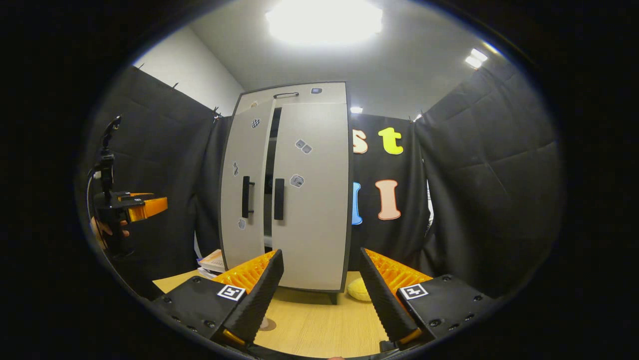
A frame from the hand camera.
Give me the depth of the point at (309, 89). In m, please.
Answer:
0.584
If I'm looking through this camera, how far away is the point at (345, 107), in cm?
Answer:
51.8
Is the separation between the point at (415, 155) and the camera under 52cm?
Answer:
Nope
